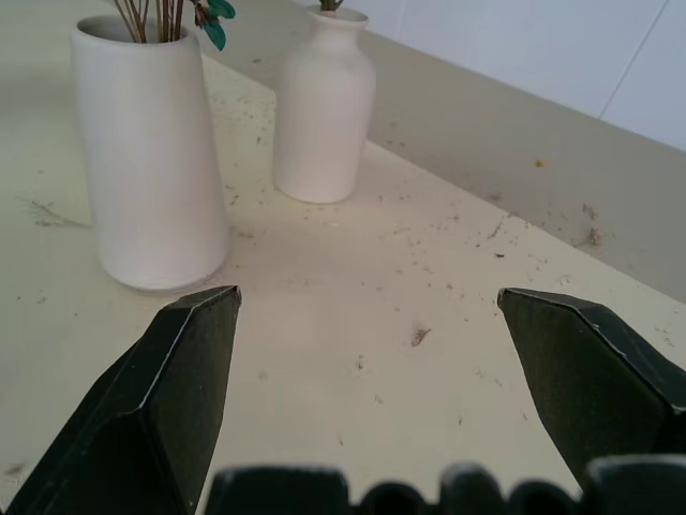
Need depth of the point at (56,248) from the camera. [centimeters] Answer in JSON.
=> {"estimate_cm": 26.7}
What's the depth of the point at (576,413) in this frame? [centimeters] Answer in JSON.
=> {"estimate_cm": 7.4}
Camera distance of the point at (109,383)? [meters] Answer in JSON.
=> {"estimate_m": 0.062}
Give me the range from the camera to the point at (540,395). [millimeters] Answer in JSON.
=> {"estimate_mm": 86}
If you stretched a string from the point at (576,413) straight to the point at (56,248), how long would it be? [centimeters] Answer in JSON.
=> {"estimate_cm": 29.6}
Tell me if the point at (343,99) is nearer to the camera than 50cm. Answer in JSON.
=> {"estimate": true}
